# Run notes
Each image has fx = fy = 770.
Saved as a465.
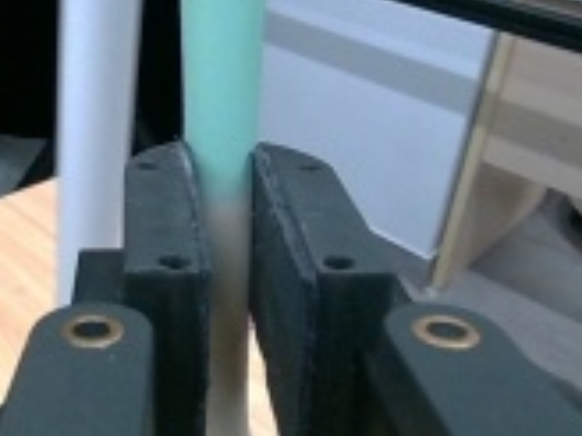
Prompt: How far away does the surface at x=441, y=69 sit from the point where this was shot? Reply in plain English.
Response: The depth is 1521 mm.

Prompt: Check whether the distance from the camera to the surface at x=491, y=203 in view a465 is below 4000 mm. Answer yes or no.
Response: yes

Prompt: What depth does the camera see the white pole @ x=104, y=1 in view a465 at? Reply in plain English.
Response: Close to 171 mm.

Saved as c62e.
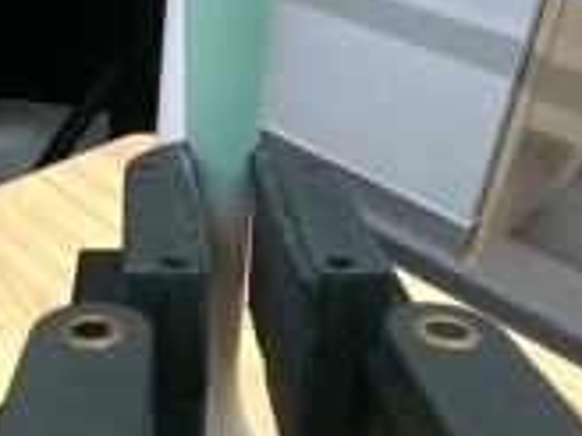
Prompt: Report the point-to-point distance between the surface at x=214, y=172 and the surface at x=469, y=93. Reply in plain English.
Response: It's about 1484 mm.

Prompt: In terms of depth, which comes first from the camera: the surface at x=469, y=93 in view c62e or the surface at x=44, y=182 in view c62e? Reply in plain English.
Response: It looks like the surface at x=44, y=182 in view c62e is nearer.

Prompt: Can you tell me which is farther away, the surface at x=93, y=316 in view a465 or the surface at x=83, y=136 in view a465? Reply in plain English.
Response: Farther: the surface at x=83, y=136 in view a465

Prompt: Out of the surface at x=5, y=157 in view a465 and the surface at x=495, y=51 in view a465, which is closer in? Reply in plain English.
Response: The closer one is the surface at x=495, y=51 in view a465.

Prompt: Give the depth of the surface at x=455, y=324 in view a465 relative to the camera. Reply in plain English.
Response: 76 mm, roughly.

